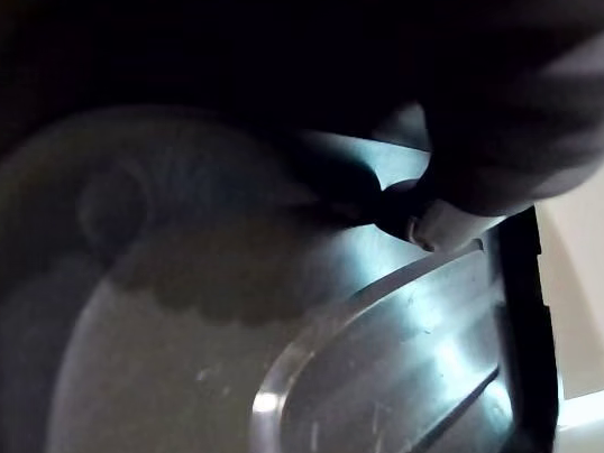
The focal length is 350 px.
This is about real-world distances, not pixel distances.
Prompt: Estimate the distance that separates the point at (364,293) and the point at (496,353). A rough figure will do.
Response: 0.12 meters

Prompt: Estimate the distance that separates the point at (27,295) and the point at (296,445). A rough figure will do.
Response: 0.08 meters

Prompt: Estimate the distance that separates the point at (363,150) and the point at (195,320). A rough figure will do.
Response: 0.07 meters

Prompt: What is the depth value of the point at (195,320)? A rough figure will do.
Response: 0.09 meters

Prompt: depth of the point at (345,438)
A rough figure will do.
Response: 0.12 meters

